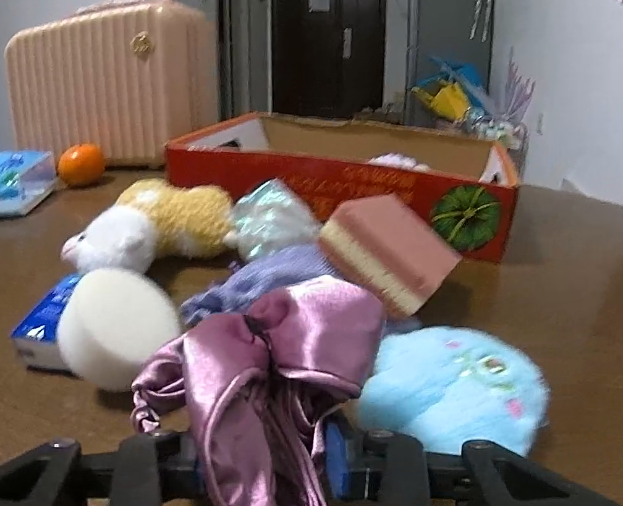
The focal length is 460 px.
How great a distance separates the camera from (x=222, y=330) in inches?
4.58

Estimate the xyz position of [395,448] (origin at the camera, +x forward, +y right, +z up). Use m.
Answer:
(0.090, 0.018, -0.041)

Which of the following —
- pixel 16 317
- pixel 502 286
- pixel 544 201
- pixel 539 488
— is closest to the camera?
pixel 539 488

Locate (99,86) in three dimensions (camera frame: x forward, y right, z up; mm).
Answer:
(557, -284, 237)

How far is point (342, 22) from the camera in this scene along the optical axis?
435.5cm

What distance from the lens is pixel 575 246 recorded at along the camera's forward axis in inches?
17.14

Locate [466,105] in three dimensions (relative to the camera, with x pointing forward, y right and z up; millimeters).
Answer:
(2483, 903, 866)

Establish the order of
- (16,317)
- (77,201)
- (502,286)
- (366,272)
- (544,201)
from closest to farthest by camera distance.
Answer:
(366,272)
(16,317)
(502,286)
(77,201)
(544,201)

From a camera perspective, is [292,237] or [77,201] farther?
[77,201]

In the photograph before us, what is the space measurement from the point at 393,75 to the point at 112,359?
4.832 metres

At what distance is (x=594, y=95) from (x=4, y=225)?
1513 millimetres

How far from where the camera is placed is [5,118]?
2.890 m

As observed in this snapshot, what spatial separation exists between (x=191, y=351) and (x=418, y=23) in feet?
10.120

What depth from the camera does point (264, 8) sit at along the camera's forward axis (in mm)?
4237

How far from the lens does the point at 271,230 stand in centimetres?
31.4

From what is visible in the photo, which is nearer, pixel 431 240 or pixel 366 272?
pixel 366 272

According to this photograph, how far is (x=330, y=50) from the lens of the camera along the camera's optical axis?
177.16 inches

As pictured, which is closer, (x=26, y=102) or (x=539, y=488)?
(x=539, y=488)

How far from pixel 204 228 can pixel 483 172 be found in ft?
1.258

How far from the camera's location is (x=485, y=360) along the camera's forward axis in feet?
0.647

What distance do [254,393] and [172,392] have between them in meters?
0.038

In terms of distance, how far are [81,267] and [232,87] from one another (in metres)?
3.854

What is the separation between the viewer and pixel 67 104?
0.572m
